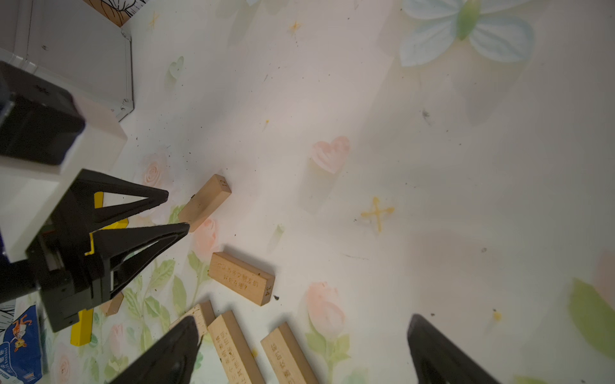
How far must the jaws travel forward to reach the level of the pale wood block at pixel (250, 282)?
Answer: 9.3 cm.
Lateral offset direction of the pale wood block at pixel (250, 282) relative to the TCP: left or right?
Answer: Left.
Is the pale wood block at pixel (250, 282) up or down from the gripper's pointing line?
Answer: Down.
